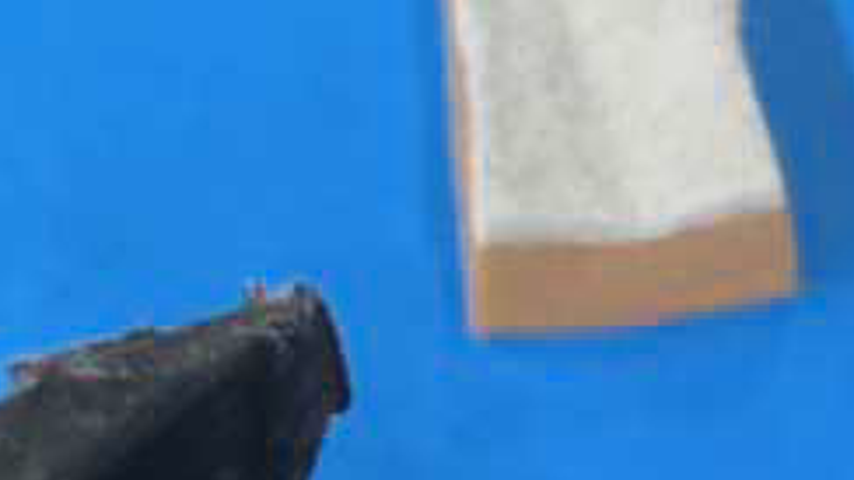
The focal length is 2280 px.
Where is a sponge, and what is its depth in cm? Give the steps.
Position in the image: (610, 134)
Endpoints: (449, 86), (742, 57)
Apparent size = sqrt((742 - 449)**2 + (86 - 57)**2) = 294 px
Actual size ~ 5.4 cm
Distance = focal length * actual size / apparent size = 2280 * 5.4 / 294 = 41.9 cm
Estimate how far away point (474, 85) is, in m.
0.410
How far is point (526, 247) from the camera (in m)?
0.392
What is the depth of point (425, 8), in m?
0.464
